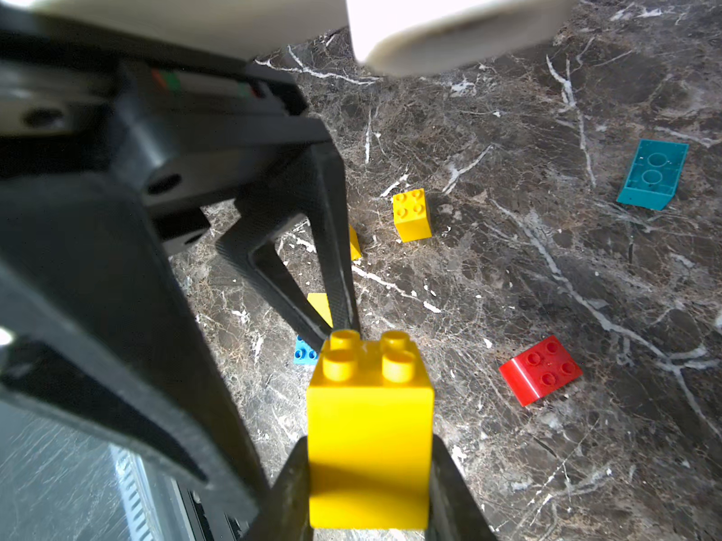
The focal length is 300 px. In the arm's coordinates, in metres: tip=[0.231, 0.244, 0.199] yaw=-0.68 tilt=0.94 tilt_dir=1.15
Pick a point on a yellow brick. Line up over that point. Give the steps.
Yellow brick: at (368, 421)
Spot straight below the gripper: (365, 451)
Gap right in the image ≈ 0.009 m
Gap up in the image ≈ 0.008 m
Image right, in the arm's axes = (cos(yaw), sin(yaw)) = (cos(-0.68), sin(-0.68)) = (0.778, -0.629)
Image up, in the arm's axes = (-sin(yaw), cos(yaw)) = (0.629, 0.778)
Move = gap right × image right + gap up × image up = 0.009 × (0.778, -0.629) + 0.008 × (0.629, 0.778) = (0.012, 0.001) m
New position = tip + move = (0.231, 0.244) + (0.012, 0.001) = (0.243, 0.245) m
Distance to move = √(0.012² + 0.001²) = 0.012 m
Already lined up (within 0.02 m)? 0.012 < 0.02, so yes
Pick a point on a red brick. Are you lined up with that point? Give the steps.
Red brick: at (540, 370)
Spot straight below the gripper: (365, 451)
Gap right in the image ≈ 0.085 m
Gap up in the image ≈ 0.046 m
Image right, in the arm's axes = (cos(yaw), sin(yaw)) = (cos(-0.68), sin(-0.68)) = (0.778, -0.629)
Image up, in the arm's axes = (-sin(yaw), cos(yaw)) = (0.629, 0.778)
Move = gap right × image right + gap up × image up = 0.085 × (0.778, -0.629) + 0.046 × (0.629, 0.778) = (0.095, -0.018) m
New position = tip + move = (0.231, 0.244) + (0.095, -0.018) = (0.326, 0.226) m
Distance to move = √(0.095² + (-0.018)²) = 0.097 m
Lined up (within 0.02 m)? 0.097 ≥ 0.02, so no
